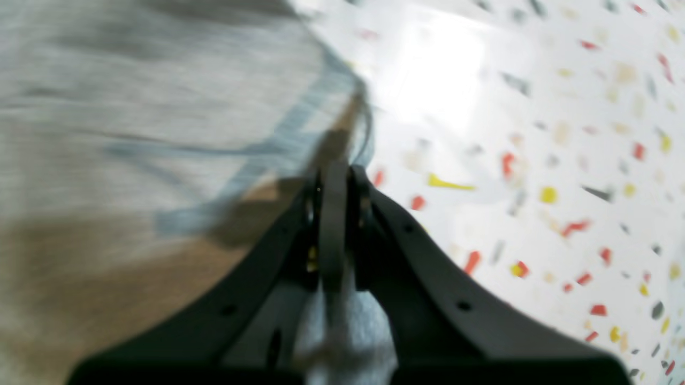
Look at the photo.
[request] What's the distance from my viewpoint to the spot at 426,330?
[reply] approx. 2.4in
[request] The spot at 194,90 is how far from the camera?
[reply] approx. 4.8in
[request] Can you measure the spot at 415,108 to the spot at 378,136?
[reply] approx. 0.9in
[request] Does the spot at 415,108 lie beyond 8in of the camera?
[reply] no
